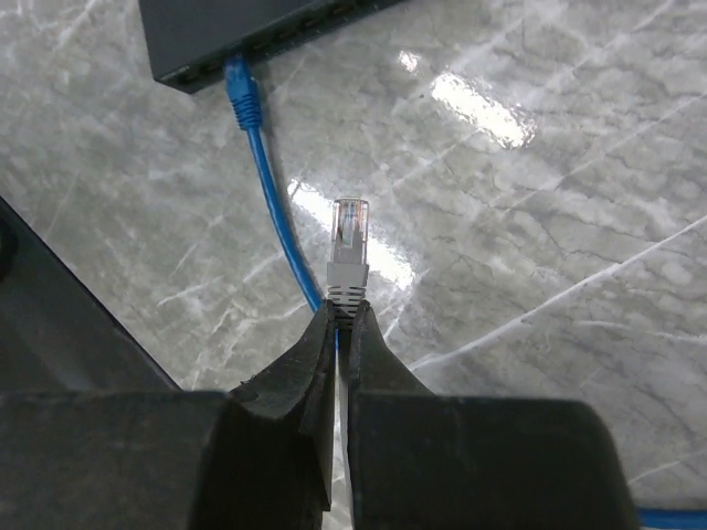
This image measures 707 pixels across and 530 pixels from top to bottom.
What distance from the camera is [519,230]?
180mm

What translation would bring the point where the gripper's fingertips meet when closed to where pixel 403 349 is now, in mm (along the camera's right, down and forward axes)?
(25, 22, 53)

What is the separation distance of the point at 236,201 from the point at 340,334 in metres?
0.143

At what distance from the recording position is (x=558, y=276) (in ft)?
0.577

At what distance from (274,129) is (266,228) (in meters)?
0.050

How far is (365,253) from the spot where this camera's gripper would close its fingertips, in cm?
2.3

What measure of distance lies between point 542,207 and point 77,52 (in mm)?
289

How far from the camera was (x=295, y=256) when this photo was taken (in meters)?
0.215

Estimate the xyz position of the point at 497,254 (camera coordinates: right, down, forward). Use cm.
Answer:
(5.7, -0.4, 18.4)

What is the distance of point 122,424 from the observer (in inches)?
1.28

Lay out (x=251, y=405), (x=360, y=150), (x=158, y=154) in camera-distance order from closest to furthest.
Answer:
(x=251, y=405) → (x=360, y=150) → (x=158, y=154)

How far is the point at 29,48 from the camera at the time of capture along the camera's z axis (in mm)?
285

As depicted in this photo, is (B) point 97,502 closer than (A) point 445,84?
Yes

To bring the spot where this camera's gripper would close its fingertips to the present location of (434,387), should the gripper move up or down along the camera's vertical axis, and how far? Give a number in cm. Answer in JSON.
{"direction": "down", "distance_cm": 3.8}

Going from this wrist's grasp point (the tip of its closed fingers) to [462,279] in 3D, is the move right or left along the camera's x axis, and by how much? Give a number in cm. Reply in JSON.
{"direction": "right", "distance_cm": 4.9}

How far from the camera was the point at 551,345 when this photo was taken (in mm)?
178

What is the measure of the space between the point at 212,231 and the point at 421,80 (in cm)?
13.4

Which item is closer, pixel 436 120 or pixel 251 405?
pixel 251 405

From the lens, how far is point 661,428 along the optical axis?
0.543 ft

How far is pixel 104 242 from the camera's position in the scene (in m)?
0.272

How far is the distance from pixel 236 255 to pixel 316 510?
173mm

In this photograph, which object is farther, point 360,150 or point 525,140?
point 360,150

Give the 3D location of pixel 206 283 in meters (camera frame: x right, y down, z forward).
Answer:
(-0.087, 0.011, 0.243)

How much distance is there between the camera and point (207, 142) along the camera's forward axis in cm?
23.6

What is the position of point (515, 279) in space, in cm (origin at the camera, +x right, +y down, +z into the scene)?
(6.4, 0.7, 18.2)

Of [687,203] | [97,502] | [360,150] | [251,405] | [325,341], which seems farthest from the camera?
[360,150]

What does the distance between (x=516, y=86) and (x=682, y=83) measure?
0.188 ft
